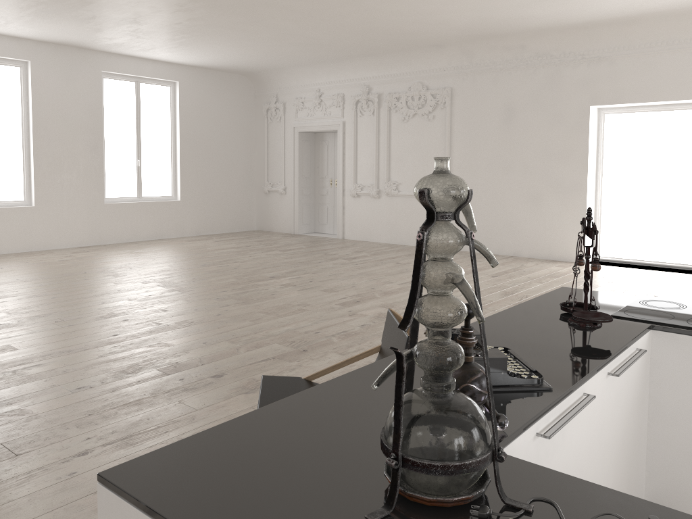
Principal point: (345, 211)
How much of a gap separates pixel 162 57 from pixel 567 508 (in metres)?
12.6

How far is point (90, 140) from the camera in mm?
11679

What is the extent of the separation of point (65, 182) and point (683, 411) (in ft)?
36.9

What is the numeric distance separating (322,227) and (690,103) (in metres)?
8.12

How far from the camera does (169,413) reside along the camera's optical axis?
371 centimetres

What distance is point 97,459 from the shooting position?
3.12 m

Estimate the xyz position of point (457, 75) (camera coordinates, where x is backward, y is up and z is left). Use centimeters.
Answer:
(-1126, 257, -210)

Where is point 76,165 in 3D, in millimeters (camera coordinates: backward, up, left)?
(-11495, 894, 5182)

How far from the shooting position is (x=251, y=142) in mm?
14858

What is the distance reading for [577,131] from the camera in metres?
9.91

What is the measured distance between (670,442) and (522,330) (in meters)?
0.79

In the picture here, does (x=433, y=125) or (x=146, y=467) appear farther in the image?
(x=433, y=125)

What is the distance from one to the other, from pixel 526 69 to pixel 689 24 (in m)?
2.53

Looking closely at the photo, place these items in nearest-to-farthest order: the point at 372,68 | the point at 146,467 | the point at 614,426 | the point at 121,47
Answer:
1. the point at 146,467
2. the point at 614,426
3. the point at 121,47
4. the point at 372,68

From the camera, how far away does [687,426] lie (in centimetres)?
240

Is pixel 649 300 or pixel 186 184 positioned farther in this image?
pixel 186 184

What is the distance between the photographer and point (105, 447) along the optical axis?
3254 millimetres

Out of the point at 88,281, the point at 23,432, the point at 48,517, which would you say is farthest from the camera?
the point at 88,281

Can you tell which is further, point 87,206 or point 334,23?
point 87,206

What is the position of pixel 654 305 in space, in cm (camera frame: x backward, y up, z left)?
(-279, -44, -144)

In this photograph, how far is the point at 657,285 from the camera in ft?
26.3

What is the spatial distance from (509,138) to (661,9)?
312cm

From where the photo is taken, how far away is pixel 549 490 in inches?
46.2
